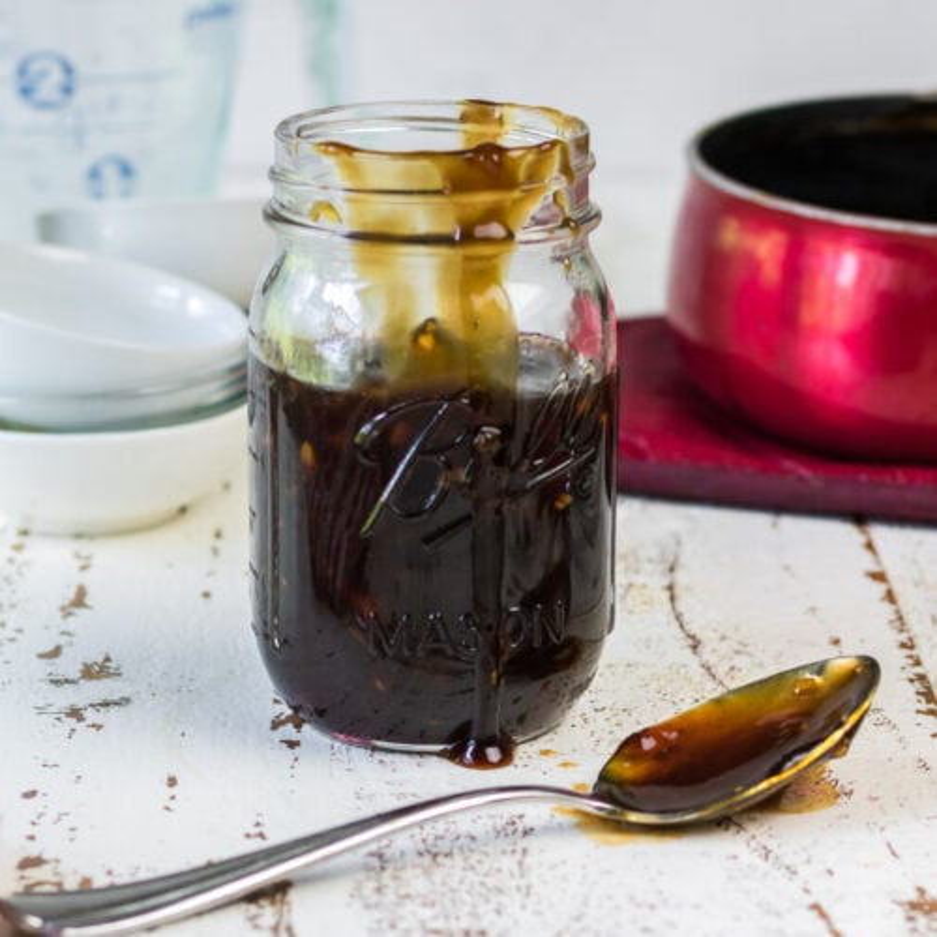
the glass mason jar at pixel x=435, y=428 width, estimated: 2.9 in.
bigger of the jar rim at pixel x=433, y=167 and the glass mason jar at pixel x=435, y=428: The glass mason jar.
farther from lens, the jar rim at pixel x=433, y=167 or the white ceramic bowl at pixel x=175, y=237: The white ceramic bowl.
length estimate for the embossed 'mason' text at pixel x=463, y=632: 1.6 in.
